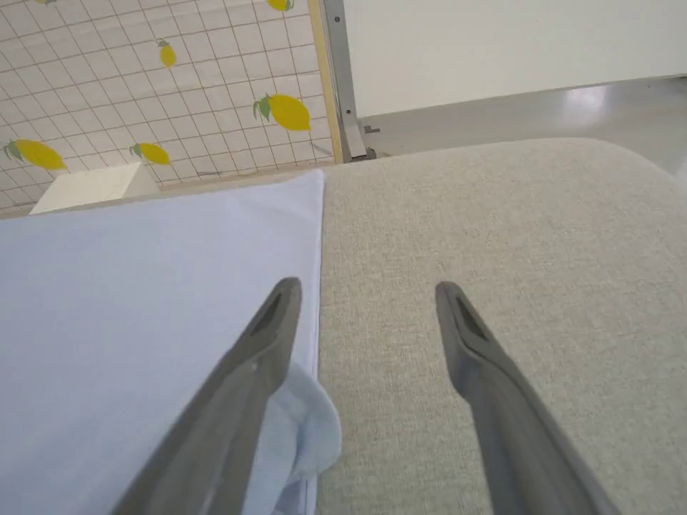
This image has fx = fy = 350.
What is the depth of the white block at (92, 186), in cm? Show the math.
Physical size: about 24.8 cm
Endpoints: (43, 195), (151, 176)
Size in pixels = sqrt((151 - 43)^2 + (195 - 176)^2) = 110 px
Distance = focal length * physical size / size in pixels = 350 * 24.8 / 110 = 78.9 cm
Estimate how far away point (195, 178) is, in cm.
89.1
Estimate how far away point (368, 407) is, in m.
0.180
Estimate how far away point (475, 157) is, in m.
0.342
